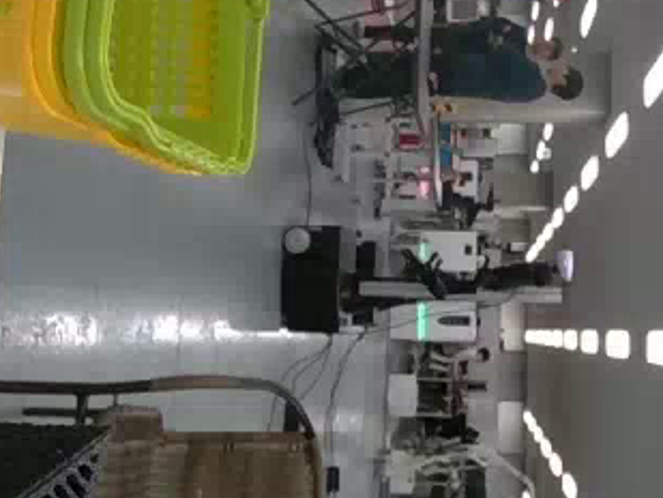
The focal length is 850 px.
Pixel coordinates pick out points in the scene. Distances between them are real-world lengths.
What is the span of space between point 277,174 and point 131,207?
6.274ft

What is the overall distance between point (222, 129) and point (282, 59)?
4.082 m

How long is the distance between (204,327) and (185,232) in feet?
1.424

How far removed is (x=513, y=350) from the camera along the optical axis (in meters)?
8.514

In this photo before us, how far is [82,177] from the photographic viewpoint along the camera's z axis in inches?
94.40

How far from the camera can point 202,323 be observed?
3442 millimetres

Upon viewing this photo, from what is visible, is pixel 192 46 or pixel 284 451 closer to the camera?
pixel 192 46

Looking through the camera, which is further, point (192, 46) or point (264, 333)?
point (264, 333)

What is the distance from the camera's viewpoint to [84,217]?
2.419 m

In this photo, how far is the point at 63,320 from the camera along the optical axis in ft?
7.584

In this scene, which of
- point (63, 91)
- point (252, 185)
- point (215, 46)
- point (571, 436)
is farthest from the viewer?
point (571, 436)

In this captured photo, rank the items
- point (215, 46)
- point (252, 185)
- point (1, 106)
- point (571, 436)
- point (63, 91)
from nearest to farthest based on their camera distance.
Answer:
point (63, 91), point (1, 106), point (215, 46), point (252, 185), point (571, 436)

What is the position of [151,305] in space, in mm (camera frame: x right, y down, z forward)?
(-596, 187, 2909)

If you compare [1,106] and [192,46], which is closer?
[1,106]

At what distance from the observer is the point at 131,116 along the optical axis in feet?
1.394

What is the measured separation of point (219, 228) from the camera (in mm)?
3602

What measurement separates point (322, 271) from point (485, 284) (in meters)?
0.895

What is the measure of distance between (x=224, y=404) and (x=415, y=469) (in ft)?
15.598

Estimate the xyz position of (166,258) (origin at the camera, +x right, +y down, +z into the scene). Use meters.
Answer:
(-0.572, 0.031, 3.030)

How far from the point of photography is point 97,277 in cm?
250.4

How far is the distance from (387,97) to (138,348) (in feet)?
11.843

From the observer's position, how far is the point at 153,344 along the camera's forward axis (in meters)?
2.939

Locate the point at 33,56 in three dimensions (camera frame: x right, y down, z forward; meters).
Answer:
(-0.134, -0.087, 0.389)
